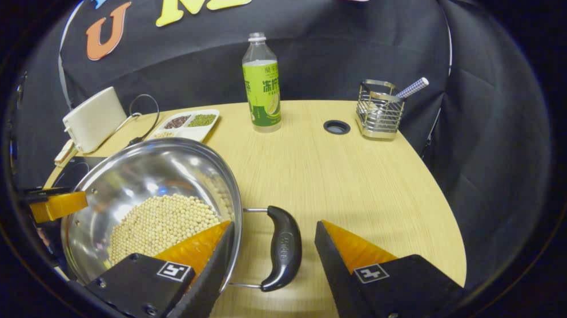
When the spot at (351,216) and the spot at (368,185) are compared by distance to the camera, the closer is the spot at (351,216).
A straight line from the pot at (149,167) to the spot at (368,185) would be 0.320 meters long.
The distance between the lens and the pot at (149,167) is 0.221 meters.
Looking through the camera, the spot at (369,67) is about 0.515 meters away.
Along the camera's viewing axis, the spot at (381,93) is 0.269 meters out.
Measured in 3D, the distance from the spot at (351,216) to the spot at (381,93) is 0.236 meters.
